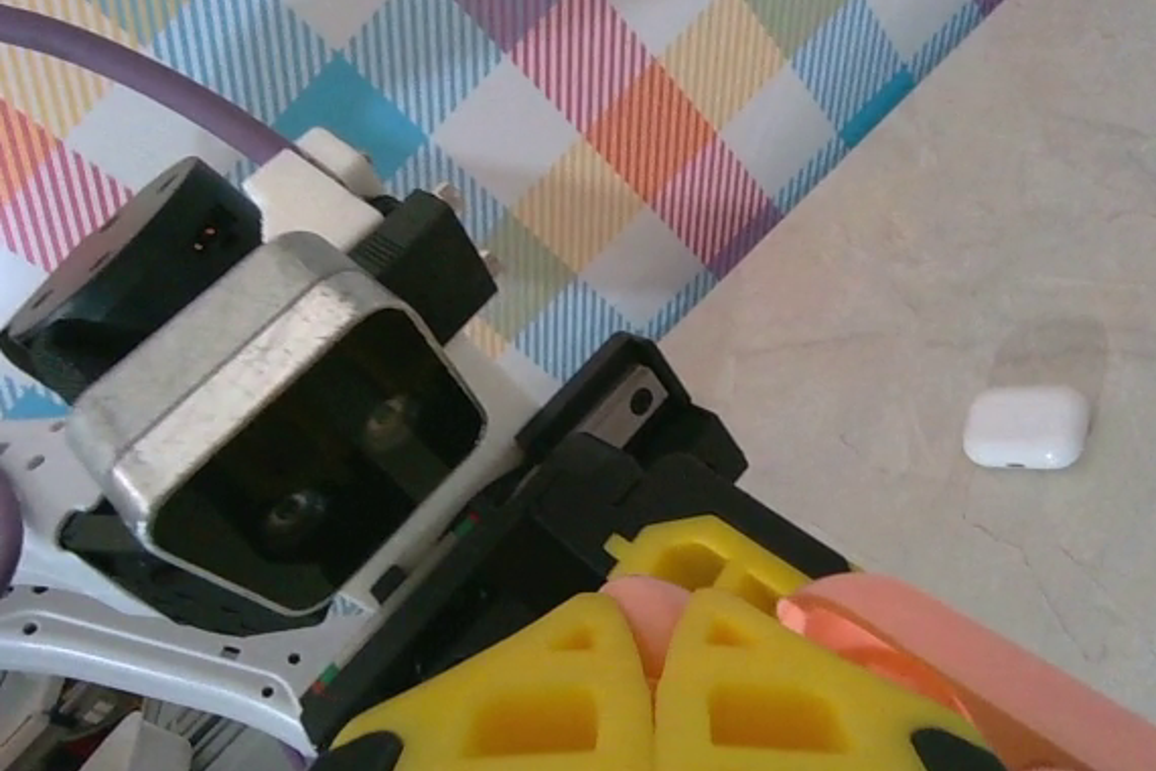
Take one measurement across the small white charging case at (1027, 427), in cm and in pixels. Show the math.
True size ≈ 4.1 cm
Opposite edges: (1027, 388), (1027, 467)
Apparent size = 467 − 388 = 79 px
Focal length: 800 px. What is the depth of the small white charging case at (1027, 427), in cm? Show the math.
Depth = focal length × true size ÷ apparent size = 800 × 4.1 ÷ 79 = 41.5 cm
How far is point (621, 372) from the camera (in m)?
0.17
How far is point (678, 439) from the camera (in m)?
0.18
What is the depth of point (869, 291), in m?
0.56
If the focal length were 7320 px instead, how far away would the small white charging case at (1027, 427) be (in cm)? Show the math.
Depth = focal length × true size ÷ apparent size = 7320 × 4.1 ÷ 79 = 379.9 cm
